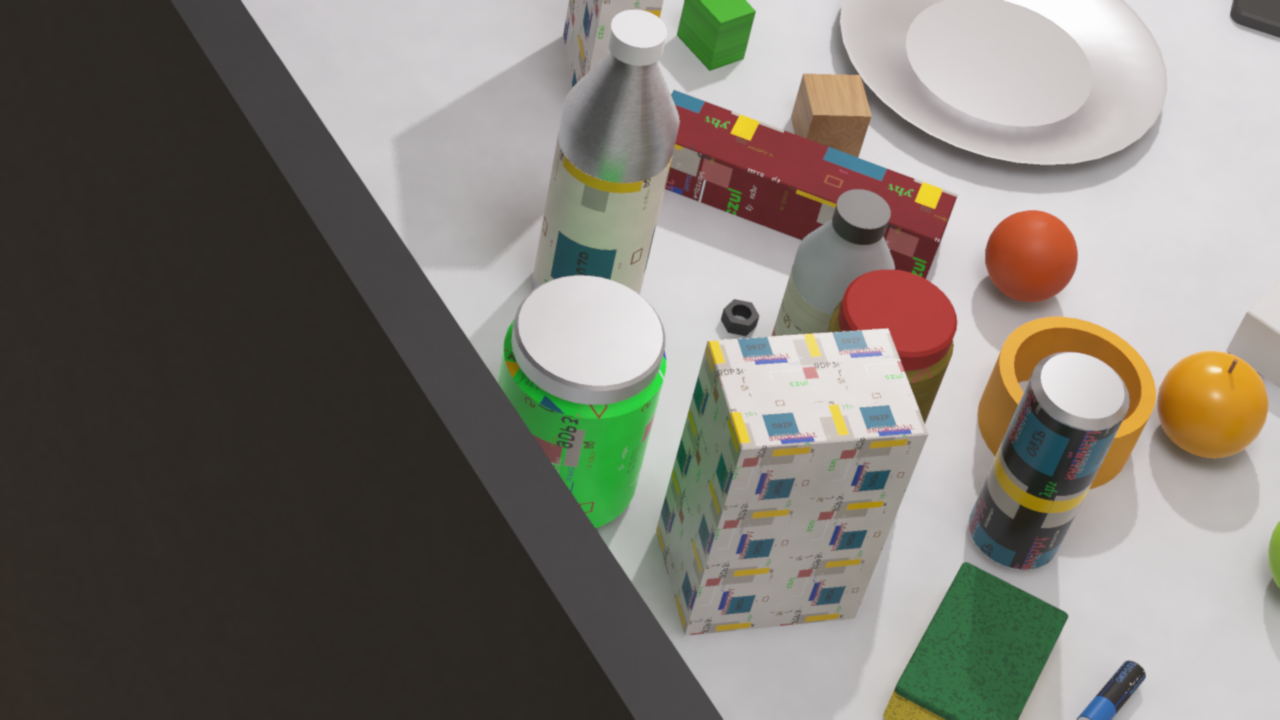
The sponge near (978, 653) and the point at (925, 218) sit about 1 foot from each other.
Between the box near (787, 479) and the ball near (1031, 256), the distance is 1 foot.
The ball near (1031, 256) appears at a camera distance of 5 feet.
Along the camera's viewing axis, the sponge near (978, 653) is 4 feet out.
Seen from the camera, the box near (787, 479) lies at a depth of 4 feet.
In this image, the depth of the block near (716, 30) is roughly 5 feet.
